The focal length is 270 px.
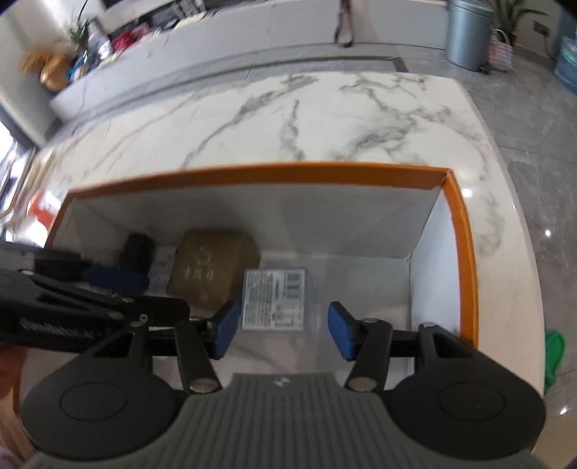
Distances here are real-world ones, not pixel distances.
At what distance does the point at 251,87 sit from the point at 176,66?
1.499 meters

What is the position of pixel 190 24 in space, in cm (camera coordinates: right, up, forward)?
(-54.6, 127.4, 112.3)

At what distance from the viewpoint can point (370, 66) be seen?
3.398ft

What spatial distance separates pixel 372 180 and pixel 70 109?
2.747 m

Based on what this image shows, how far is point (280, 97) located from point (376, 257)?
0.275 meters

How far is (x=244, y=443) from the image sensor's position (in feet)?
0.119

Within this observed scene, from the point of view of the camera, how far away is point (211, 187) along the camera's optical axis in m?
0.161

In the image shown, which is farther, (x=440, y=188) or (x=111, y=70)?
(x=111, y=70)

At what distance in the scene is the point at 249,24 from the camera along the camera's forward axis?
1.138 m

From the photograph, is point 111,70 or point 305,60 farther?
point 111,70

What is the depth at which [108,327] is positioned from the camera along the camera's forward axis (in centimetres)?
10.3

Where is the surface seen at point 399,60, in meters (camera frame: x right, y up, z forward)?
(0.579, 0.916, 1.039)

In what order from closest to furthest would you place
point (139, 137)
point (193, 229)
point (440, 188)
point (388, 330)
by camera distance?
point (388, 330), point (440, 188), point (193, 229), point (139, 137)

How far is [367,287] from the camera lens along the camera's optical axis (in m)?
0.211

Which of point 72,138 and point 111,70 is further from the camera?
point 111,70

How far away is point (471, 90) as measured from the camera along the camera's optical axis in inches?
33.99

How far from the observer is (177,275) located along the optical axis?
20.1 centimetres

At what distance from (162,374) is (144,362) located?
18.3 centimetres

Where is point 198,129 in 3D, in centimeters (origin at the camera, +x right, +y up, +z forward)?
(-12.7, 16.7, 36.1)

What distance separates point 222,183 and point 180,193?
36 millimetres

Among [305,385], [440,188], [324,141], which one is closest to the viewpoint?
[305,385]

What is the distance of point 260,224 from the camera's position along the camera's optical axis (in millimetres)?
198

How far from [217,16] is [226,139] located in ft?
4.571
